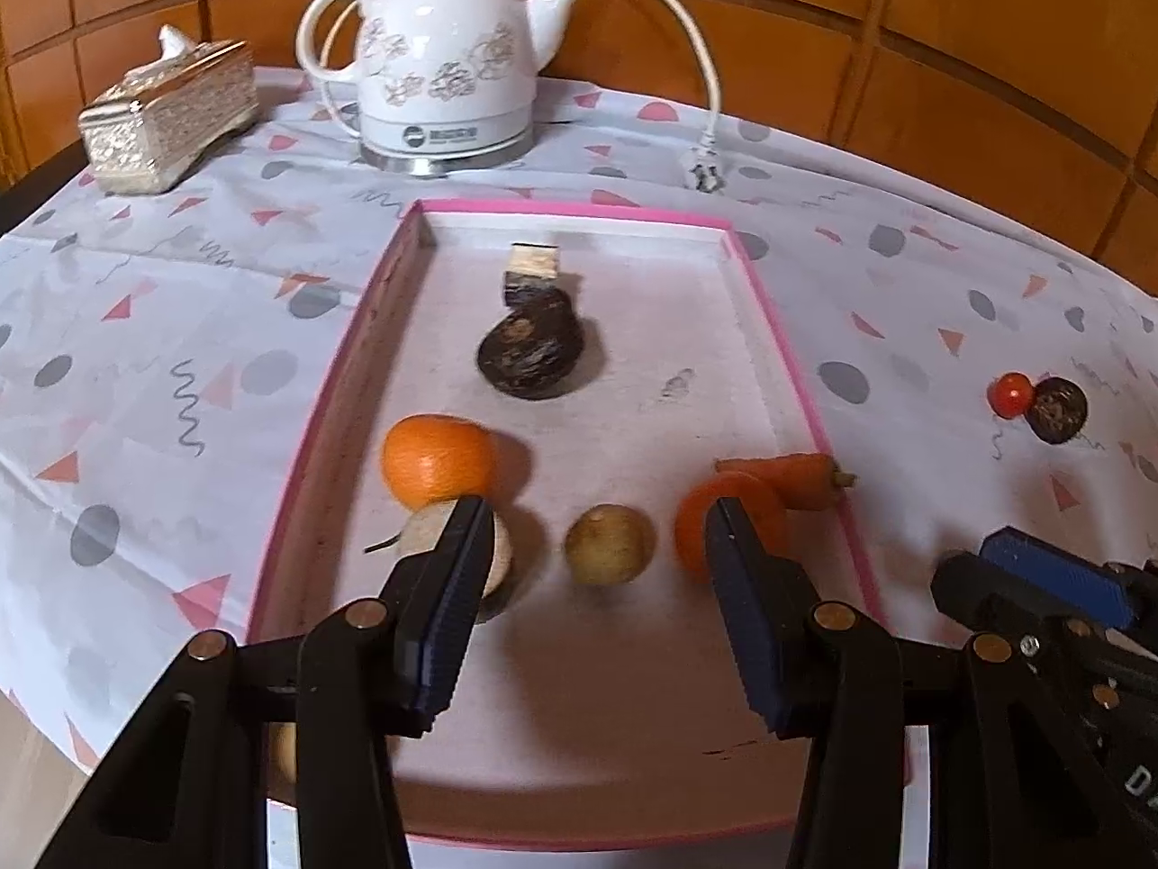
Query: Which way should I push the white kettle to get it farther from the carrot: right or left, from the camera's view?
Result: Left.
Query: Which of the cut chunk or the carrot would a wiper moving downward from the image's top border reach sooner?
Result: The cut chunk.
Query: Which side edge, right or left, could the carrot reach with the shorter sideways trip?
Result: Right.
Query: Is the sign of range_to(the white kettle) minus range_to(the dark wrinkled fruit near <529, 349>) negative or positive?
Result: Positive.
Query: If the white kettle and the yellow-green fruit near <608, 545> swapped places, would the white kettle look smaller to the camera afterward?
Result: No.
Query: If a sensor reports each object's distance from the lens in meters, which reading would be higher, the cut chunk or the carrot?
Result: The cut chunk.
